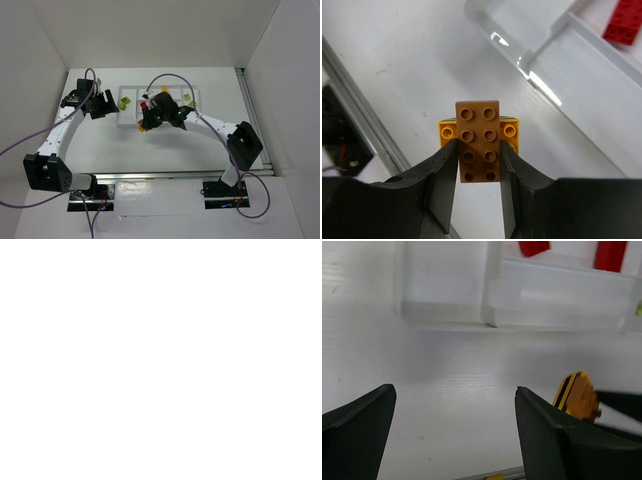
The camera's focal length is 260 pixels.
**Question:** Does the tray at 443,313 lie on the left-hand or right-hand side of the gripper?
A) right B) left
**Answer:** B

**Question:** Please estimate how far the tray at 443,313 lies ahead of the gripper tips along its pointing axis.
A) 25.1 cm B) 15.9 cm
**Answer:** B

